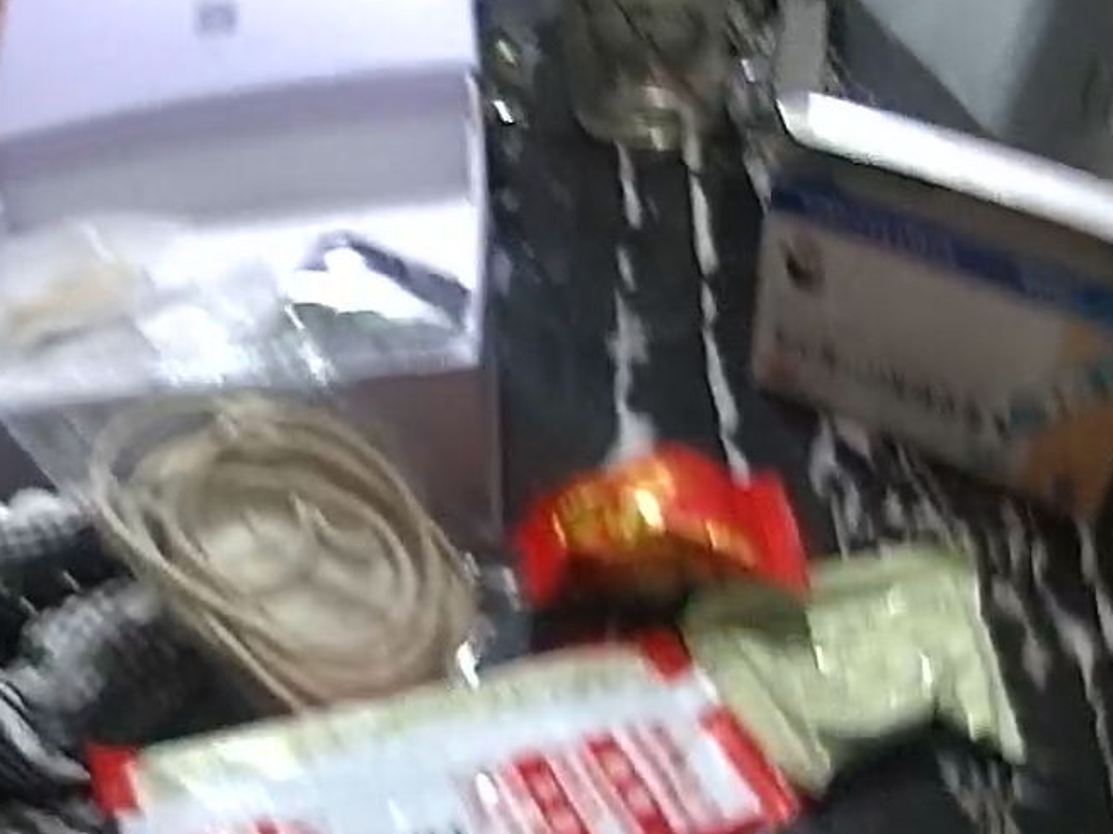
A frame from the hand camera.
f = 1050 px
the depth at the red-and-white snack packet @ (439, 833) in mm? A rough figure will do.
192 millimeters.
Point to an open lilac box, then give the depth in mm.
(351, 172), 426 millimeters
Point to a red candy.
(652, 518)
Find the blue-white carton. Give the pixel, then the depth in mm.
(958, 322), 254 millimeters
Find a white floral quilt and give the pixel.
Not in view.
